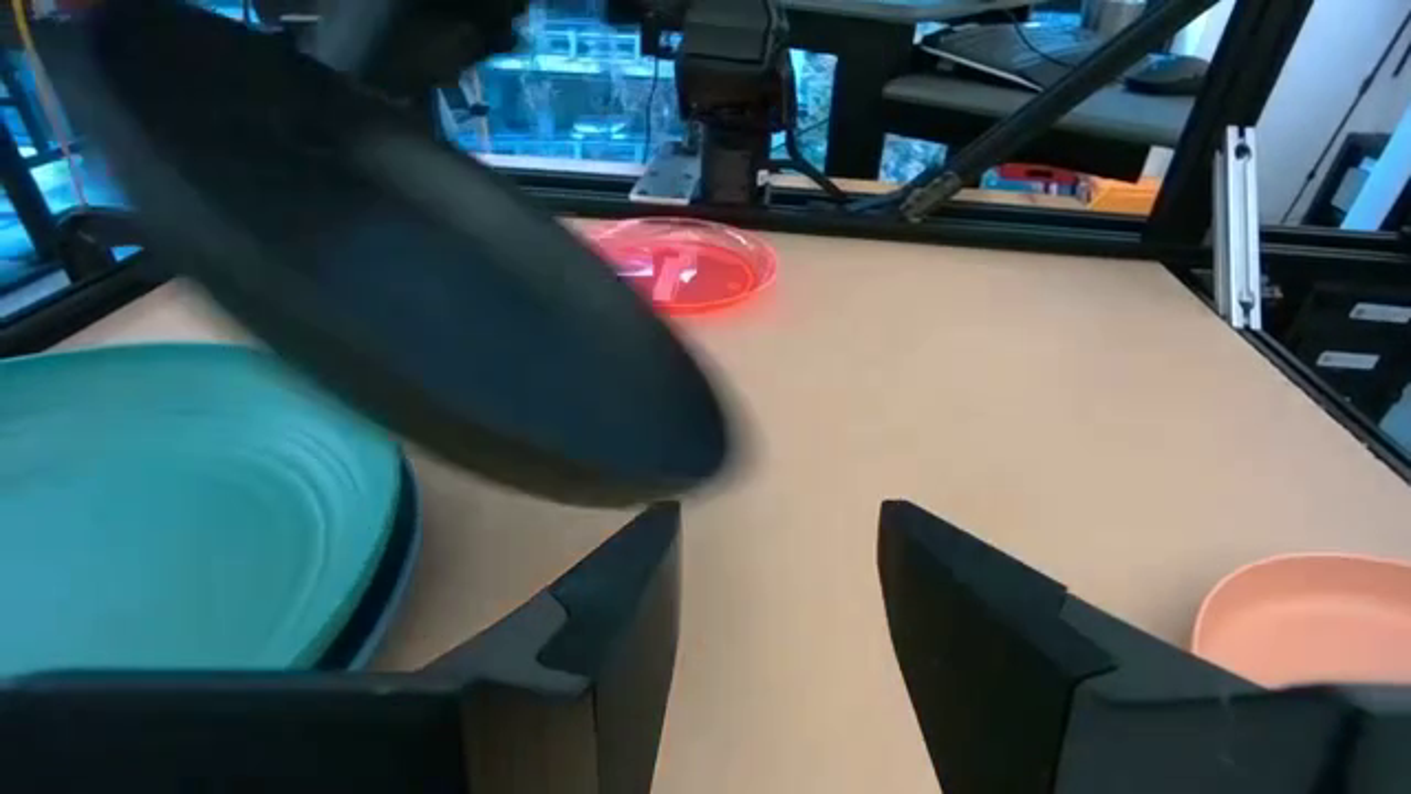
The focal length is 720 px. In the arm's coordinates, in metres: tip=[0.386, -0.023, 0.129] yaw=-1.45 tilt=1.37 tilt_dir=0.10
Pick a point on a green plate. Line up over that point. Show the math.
Green plate: at (199, 481)
Spot straight below the gripper: below the image
Error right in the image ≈ -0.218 m
Error up in the image ≈ 0.153 m
Image right, in the arm's axes = (cos(yaw), sin(yaw)) = (cos(-1.45), sin(-1.45)) = (0.121, -0.993)
Image up, in the arm's axes = (-sin(yaw), cos(yaw)) = (0.993, 0.121)
Move = error right * image right + error up * image up = -0.218 * (0.121, -0.993) + 0.153 * (0.993, 0.121) = (0.126, 0.235) m
Goal = tip + move = (0.386, -0.023) + (0.126, 0.235) = (0.512, 0.212) m
Distance to move = sqrt(0.126^2 + 0.235^2) = 0.267 m
Lined up already (within 0.02 m)? 0.267 >= 0.02, so no
